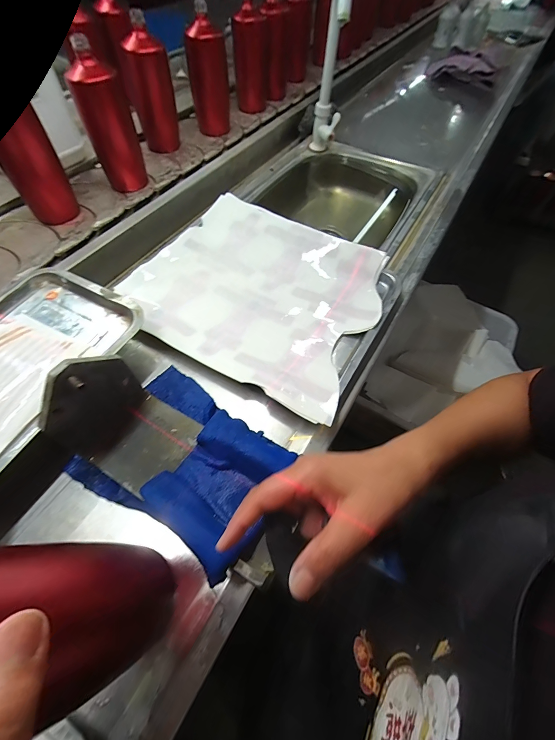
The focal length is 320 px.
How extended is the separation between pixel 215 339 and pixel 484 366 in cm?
85.3

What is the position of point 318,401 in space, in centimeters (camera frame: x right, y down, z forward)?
(5.0, 3.8, 38.7)

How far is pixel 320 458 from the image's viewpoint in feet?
0.791

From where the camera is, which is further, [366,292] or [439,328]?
[439,328]

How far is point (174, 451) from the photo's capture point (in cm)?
36.5

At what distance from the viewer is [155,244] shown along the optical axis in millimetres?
634

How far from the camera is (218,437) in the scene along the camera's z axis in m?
0.337

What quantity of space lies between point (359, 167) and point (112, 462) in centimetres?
84.5

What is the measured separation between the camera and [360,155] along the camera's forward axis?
2.586 feet

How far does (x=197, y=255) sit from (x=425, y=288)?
2.709 ft

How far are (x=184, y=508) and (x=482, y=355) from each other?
97.5 centimetres

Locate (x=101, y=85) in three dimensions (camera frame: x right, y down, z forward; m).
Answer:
(-0.289, -0.466, 0.528)

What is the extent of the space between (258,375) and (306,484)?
20.7 centimetres

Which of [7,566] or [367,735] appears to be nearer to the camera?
[7,566]

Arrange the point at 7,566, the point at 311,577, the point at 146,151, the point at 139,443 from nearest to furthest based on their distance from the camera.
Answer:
the point at 7,566
the point at 311,577
the point at 139,443
the point at 146,151

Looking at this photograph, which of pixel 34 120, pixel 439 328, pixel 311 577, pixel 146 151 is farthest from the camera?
pixel 439 328

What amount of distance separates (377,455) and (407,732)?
0.559 ft

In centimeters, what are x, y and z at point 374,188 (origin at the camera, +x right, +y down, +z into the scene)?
(25.1, -46.9, 83.4)

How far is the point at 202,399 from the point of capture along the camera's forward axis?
1.347 feet

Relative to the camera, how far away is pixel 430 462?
243mm

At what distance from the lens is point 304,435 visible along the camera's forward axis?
386 mm

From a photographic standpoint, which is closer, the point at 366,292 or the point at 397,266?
the point at 366,292

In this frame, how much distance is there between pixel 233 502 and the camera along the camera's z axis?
0.320 metres
